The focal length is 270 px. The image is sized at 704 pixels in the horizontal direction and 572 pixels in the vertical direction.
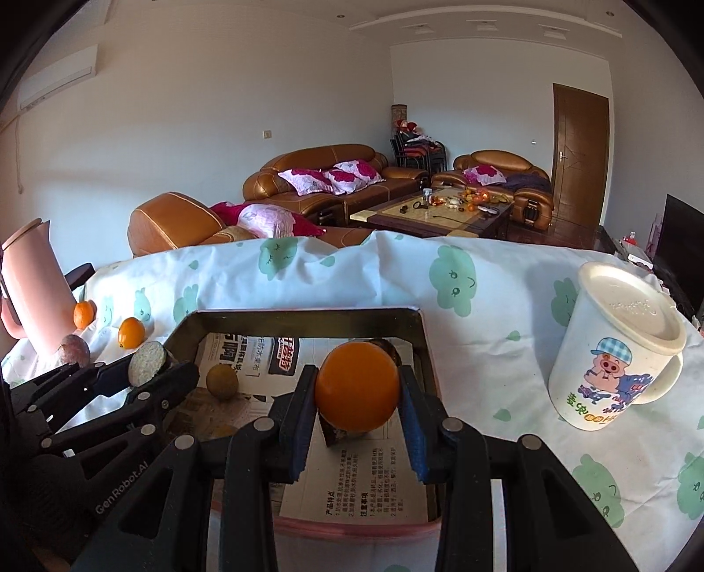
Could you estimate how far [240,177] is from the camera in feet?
7.526

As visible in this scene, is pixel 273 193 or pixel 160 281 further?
pixel 273 193

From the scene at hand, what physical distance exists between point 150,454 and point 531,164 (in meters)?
4.088

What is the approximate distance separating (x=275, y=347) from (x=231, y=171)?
8.594 ft

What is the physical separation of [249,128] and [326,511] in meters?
2.943

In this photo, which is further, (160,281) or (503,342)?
(160,281)

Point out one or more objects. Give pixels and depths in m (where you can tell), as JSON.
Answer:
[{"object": "tray", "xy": [307, 317], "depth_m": 0.209}, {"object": "pink jug", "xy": [32, 290]}, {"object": "orange", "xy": [357, 387], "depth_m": 0.100}, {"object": "cartoon pig", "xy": [616, 347]}]

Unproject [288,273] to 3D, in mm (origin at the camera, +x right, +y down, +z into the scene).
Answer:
(-62, -28, 245)

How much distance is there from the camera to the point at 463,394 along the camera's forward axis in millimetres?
177

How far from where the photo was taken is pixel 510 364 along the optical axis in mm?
193

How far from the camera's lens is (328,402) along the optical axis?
10.1 centimetres

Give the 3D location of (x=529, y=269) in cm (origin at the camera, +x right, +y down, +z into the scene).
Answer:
(16.6, -3.2, 21.9)

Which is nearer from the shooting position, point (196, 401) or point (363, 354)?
point (363, 354)

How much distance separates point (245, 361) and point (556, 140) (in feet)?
14.474

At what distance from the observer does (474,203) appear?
1721mm

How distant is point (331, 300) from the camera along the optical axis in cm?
23.4

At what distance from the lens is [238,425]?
0.167 m

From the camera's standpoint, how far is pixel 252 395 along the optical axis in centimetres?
19.0
